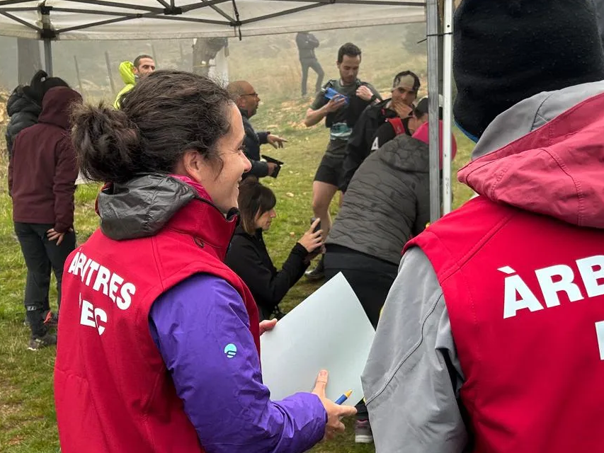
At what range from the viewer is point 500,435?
3.58 feet

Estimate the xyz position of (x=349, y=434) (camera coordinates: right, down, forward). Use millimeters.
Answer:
(229, 1006, 3854)

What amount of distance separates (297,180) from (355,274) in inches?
310

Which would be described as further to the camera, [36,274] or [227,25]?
[227,25]

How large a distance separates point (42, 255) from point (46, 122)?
2.87 ft

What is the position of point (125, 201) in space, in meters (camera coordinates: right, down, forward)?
(-0.33, -0.05, 1.50)

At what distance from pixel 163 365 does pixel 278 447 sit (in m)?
0.27

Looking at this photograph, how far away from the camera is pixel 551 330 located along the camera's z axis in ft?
3.45

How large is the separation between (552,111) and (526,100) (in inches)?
1.8

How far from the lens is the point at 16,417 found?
4.15m

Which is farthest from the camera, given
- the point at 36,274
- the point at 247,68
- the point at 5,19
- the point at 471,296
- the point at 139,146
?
the point at 247,68

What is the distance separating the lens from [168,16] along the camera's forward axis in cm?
616

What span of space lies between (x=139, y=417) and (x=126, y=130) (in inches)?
21.2

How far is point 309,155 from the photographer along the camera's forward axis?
13.8 m

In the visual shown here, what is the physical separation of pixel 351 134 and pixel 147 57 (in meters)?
1.95

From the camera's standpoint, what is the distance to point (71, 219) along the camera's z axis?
471 centimetres

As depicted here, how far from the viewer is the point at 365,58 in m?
27.4

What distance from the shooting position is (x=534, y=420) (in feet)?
3.49

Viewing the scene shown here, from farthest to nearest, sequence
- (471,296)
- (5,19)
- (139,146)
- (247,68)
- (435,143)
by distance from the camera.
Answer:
(247,68), (5,19), (435,143), (139,146), (471,296)

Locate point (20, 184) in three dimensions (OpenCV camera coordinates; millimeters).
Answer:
(-1672, -250, 4719)

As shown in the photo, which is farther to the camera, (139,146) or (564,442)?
(139,146)

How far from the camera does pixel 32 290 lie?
5.03 m

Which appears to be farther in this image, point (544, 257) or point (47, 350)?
point (47, 350)
